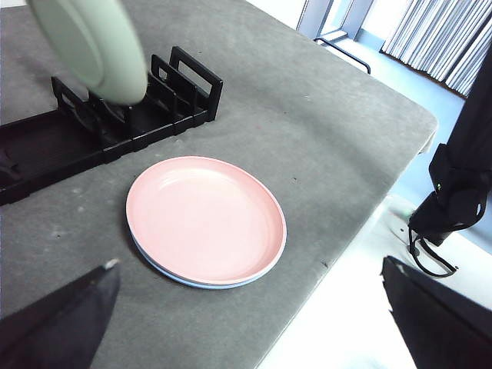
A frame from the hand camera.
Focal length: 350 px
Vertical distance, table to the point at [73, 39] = 190 millimeters
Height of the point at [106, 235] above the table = 0 millimeters
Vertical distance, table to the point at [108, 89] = 147 millimeters
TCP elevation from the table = 272 millimeters
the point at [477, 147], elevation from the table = 176 millimeters
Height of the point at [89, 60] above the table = 174 millimeters
